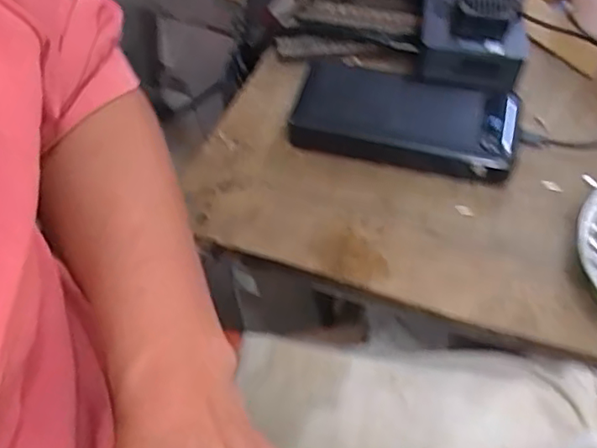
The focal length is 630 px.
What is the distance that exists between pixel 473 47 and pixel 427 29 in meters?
0.036

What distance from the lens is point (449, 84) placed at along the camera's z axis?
0.439 metres

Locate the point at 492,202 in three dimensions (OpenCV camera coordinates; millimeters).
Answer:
(129, -15, 411)

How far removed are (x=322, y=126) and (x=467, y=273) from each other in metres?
0.136

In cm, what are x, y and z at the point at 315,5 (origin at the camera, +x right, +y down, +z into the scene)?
(1.4, -17.9, 51.1)

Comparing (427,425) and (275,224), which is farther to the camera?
(275,224)

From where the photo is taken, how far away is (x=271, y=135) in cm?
44.9

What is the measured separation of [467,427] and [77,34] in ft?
0.943

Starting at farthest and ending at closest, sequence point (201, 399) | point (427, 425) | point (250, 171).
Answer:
point (250, 171) > point (427, 425) > point (201, 399)

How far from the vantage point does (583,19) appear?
19.08 inches

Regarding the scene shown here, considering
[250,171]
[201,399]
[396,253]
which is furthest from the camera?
[250,171]

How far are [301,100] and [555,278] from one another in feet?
0.686

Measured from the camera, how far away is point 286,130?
439 millimetres

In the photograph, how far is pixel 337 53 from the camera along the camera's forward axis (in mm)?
483

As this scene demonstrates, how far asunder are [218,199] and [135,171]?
4.49 inches

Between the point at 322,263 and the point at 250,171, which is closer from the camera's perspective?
the point at 322,263

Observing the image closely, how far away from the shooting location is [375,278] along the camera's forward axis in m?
0.377

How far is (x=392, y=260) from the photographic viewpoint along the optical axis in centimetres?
38.6

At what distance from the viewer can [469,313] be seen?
364 mm

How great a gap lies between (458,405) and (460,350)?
6.1 cm

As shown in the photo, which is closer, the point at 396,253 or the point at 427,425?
the point at 427,425

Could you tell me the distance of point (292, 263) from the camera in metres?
0.388

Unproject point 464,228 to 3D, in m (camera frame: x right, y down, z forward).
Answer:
(0.107, 0.003, 0.398)
